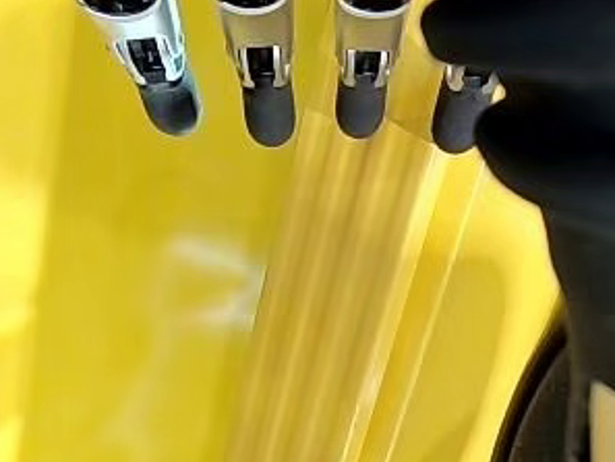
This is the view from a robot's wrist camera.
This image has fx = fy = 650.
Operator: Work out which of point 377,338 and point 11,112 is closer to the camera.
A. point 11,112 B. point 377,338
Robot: B
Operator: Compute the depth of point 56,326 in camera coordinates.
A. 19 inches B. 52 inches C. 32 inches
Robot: A
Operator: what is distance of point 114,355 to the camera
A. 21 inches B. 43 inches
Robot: A
